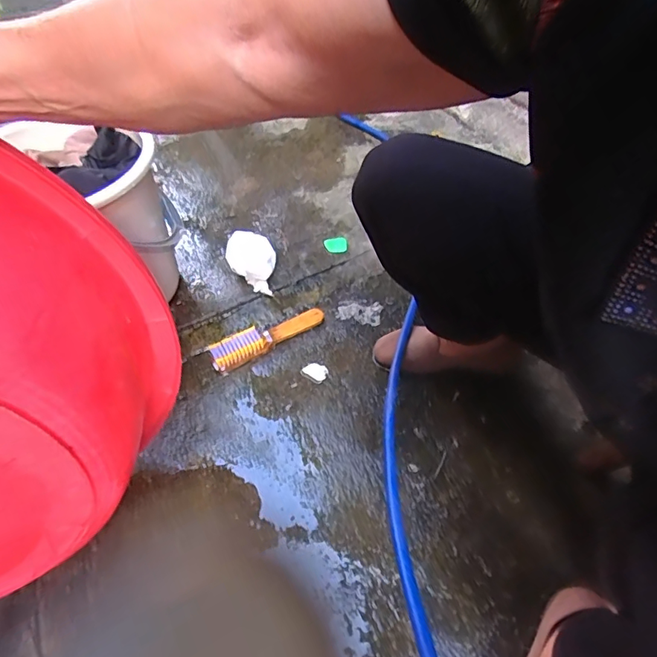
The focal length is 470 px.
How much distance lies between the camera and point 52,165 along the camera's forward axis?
0.763 meters

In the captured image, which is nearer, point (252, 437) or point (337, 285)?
point (252, 437)

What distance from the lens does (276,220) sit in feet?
3.508

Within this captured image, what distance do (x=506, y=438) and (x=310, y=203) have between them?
684 millimetres

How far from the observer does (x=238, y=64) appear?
0.263 m

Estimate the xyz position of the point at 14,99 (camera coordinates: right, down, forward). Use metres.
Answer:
(-0.199, -0.145, 0.296)

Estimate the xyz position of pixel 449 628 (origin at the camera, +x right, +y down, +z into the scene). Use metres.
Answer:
(0.154, 0.381, 0.593)

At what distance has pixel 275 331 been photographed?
0.873m

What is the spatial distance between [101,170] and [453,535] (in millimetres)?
752

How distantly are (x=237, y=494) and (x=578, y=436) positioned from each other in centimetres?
53.2

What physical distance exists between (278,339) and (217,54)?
639 millimetres

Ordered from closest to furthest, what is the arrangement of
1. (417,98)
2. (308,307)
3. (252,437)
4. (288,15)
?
(288,15)
(417,98)
(252,437)
(308,307)

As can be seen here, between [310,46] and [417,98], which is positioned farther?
[417,98]

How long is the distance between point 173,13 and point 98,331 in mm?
286

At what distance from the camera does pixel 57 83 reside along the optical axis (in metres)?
0.283

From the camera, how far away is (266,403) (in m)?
0.804

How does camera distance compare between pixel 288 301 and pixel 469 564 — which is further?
pixel 288 301

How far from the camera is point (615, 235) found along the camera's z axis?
0.233 metres

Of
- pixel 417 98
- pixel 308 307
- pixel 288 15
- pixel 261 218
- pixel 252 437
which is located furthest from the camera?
pixel 261 218

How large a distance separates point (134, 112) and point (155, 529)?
58.9 cm

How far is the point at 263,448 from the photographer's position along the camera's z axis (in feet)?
2.483

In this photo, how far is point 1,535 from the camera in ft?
1.557

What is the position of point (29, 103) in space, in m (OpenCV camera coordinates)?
(-0.191, -0.144, 0.298)
